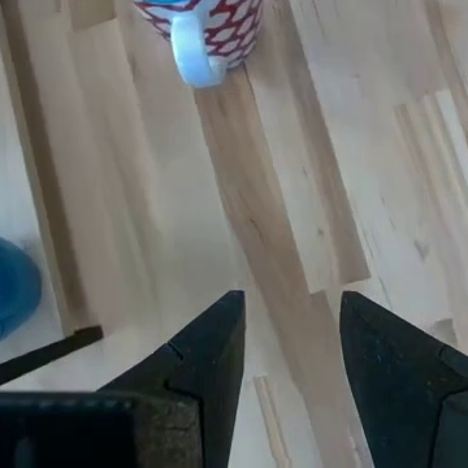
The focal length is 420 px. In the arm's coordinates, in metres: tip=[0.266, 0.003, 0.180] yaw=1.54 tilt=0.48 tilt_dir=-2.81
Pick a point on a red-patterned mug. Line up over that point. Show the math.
Red-patterned mug: at (209, 27)
Where the gripper would land: (324, 290)
Offset right in the picture ≈ -0.058 m
Offset up in the picture ≈ 0.149 m
Picture right, in the arm's axes = (cos(yaw), sin(yaw)) = (cos(1.54), sin(1.54)) = (0.031, 1.000)
Picture up, in the arm's axes = (-sin(yaw), cos(yaw)) = (-1.000, 0.031)
Move = offset right · picture right + offset up · picture up = -0.058 · (0.031, 1.000) + 0.149 · (-1.000, 0.031) = (-0.151, -0.053) m
New position = tip + move = (0.266, 0.003) + (-0.151, -0.053) = (0.115, -0.050) m
Distance to move = √((-0.151)² + (-0.053)²) = 0.160 m
Lined up to begin with (within 0.02 m)? 0.160 ≥ 0.02, so no
